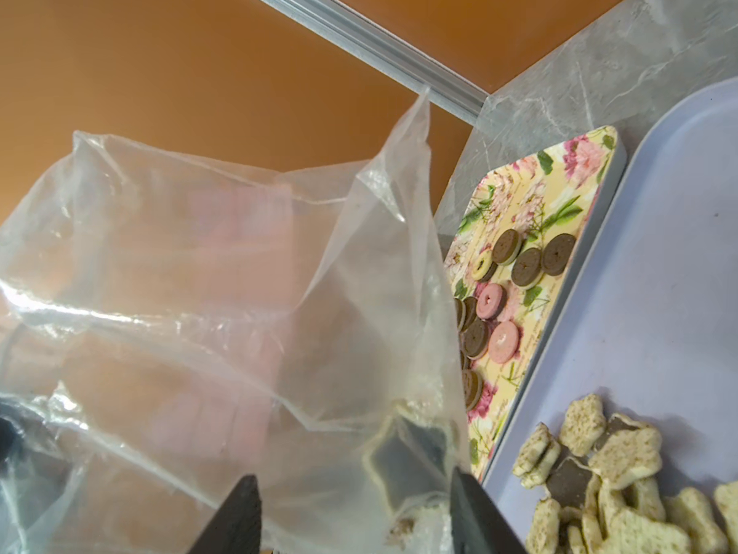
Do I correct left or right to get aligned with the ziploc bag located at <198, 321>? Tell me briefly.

From what I can see, left.

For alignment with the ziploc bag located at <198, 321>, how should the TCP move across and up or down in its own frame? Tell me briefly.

Shift 1.7 inches left and 1.0 inches up.

